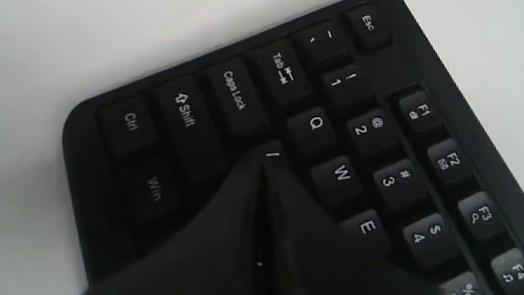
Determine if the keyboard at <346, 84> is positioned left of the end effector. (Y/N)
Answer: N.
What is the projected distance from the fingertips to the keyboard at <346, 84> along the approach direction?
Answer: 1.7 in.
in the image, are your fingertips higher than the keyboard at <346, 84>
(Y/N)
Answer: N.
